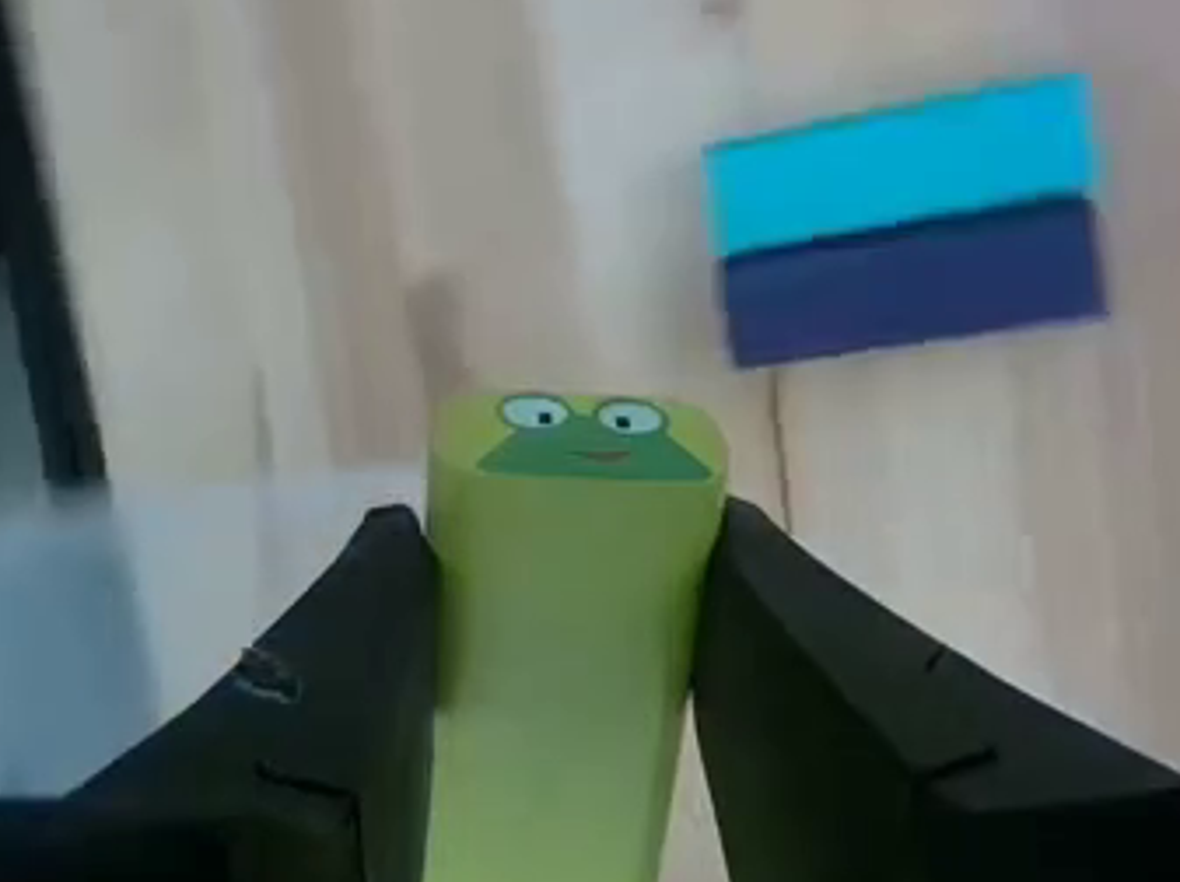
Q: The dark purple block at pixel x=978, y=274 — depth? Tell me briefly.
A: The dark purple block at pixel x=978, y=274 has a depth from the camera of 23.1 centimetres.
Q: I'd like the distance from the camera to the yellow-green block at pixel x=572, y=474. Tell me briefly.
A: From the viewpoint of this photo, the yellow-green block at pixel x=572, y=474 is 9.2 centimetres away.
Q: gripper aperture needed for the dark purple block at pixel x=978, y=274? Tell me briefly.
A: The dark purple block at pixel x=978, y=274 is roughly 2.4 centimetres across.
